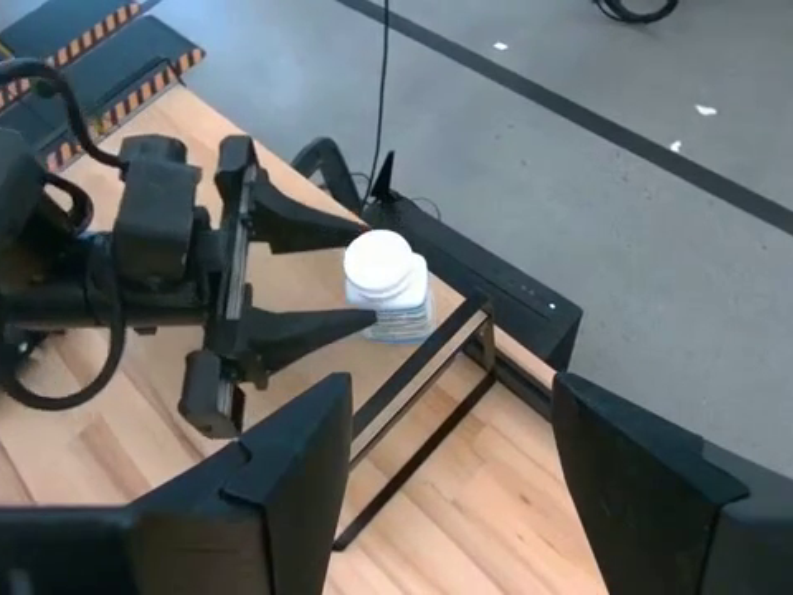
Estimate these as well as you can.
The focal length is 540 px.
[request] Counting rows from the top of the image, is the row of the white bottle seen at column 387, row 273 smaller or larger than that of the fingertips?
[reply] smaller
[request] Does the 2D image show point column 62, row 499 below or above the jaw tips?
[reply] below
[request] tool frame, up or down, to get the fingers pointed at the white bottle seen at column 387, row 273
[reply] down
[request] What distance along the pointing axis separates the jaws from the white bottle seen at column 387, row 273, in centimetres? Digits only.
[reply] 19.5
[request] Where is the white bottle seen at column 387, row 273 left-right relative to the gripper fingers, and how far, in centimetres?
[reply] left by 2.2
